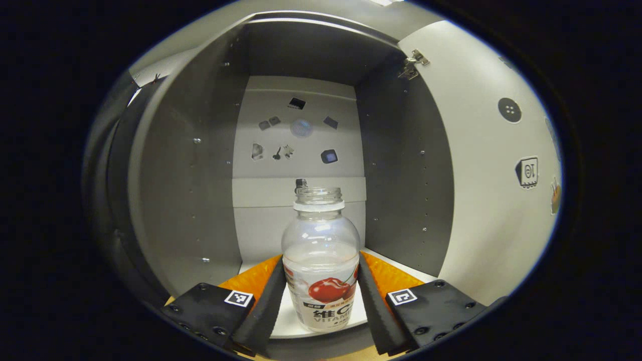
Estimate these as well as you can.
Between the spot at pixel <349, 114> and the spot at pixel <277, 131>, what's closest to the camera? the spot at pixel <277, 131>
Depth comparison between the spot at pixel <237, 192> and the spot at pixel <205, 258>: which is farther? the spot at pixel <237, 192>
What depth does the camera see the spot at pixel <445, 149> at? 211 millimeters
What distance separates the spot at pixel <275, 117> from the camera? 403 millimeters
